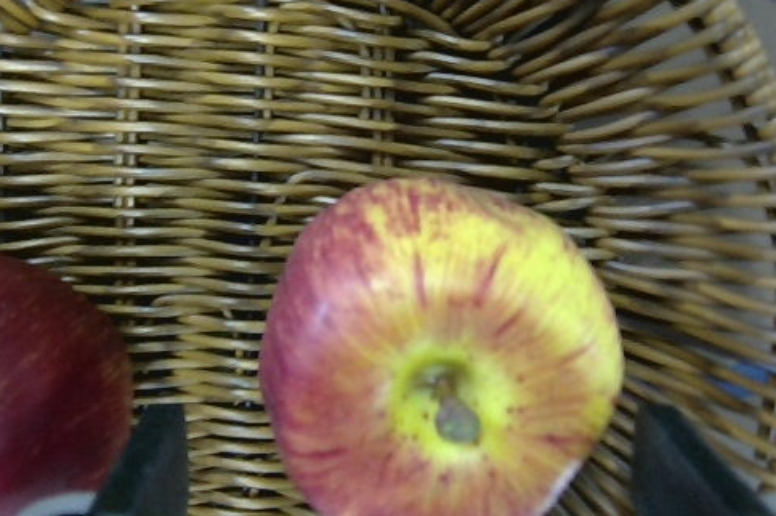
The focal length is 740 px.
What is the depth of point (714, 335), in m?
0.171
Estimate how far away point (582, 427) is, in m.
0.124
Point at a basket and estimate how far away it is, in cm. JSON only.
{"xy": [127, 31], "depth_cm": 17.6}
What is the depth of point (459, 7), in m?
0.175
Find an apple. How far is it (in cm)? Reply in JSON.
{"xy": [444, 358], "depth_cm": 12.2}
